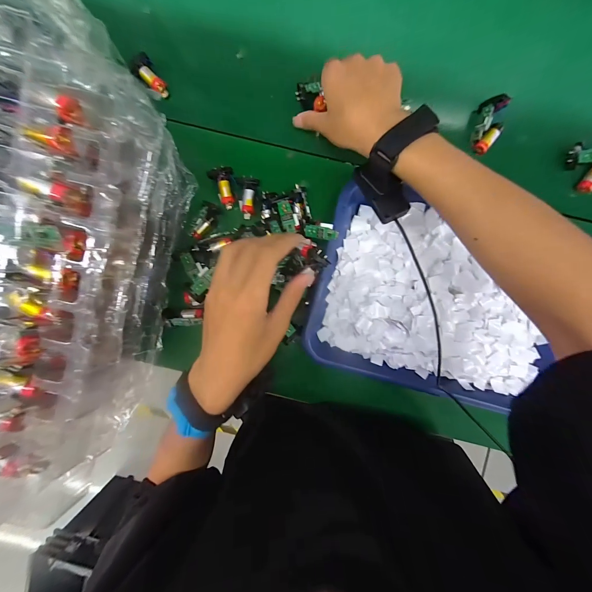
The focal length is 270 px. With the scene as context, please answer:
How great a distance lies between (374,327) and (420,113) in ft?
0.786

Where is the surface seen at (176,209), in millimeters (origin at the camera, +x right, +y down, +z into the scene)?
(-156, -113, 350)

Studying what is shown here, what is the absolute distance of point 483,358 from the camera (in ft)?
1.173

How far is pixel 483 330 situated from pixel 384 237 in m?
0.177

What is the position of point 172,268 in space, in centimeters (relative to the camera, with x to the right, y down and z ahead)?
(-17.5, -3.9, 37.9)

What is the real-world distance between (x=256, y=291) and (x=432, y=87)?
759mm

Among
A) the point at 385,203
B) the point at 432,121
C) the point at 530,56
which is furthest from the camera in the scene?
the point at 530,56

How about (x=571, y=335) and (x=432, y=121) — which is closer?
(x=571, y=335)

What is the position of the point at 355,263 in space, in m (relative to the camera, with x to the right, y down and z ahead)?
(0.079, -0.044, 0.359)

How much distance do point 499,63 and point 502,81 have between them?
3.4 centimetres

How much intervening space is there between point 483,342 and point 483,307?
0.046m

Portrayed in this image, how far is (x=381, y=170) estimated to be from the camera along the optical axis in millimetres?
251

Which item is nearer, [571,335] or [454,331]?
[571,335]

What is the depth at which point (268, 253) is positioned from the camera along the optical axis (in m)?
0.230

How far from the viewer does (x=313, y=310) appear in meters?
0.354

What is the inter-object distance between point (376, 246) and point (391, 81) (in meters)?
0.173

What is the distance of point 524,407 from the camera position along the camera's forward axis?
24.1 cm

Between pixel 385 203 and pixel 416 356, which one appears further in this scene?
pixel 416 356

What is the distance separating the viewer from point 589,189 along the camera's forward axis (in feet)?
1.148

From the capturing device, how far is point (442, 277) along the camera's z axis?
35.6 cm

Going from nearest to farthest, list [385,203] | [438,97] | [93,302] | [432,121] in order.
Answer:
[93,302] < [432,121] < [385,203] < [438,97]

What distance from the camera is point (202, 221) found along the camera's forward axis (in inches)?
13.90

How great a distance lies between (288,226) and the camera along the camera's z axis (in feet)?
1.093
